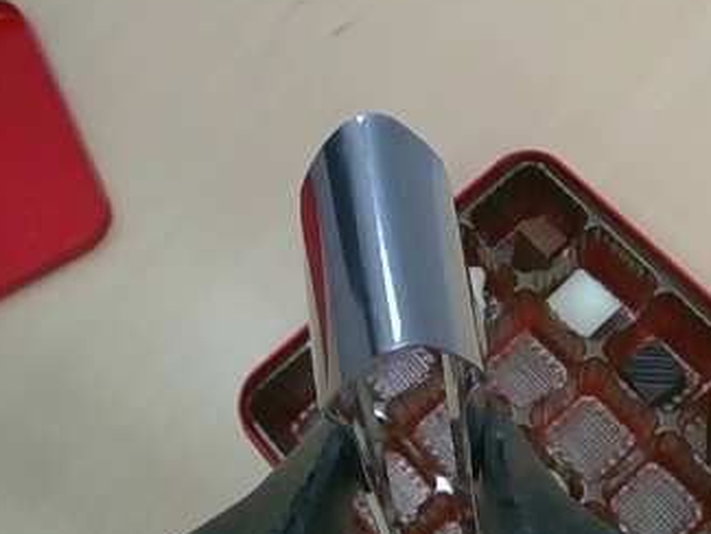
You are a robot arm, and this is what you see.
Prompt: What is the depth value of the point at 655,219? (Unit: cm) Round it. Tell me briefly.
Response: 43 centimetres or so.

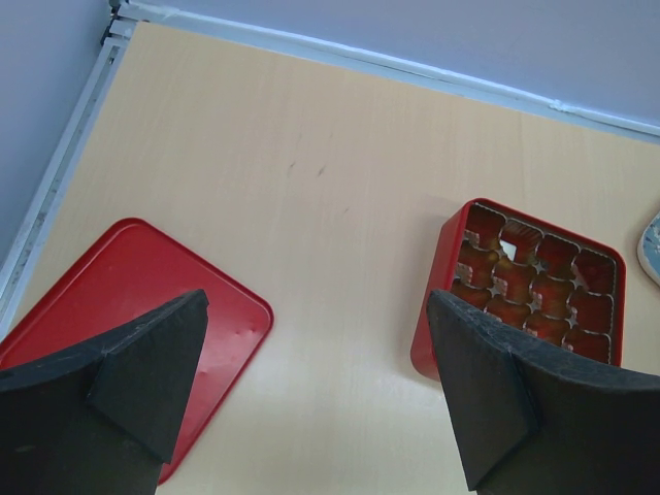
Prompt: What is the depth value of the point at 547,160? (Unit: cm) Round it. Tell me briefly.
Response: 52 centimetres or so.

